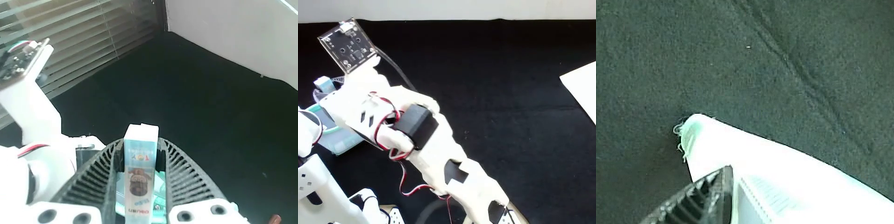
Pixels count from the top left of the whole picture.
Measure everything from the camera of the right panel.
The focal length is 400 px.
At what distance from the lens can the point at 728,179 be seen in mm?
141

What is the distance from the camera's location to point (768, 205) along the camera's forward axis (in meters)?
0.113

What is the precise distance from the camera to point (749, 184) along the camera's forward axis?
13.2 centimetres

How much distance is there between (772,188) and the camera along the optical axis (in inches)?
4.83

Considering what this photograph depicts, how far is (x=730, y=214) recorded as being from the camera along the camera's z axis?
0.137 meters

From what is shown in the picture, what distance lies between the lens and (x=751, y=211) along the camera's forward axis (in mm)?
122

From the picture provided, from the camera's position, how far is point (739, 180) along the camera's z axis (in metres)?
0.138

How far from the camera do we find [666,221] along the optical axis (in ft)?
0.355
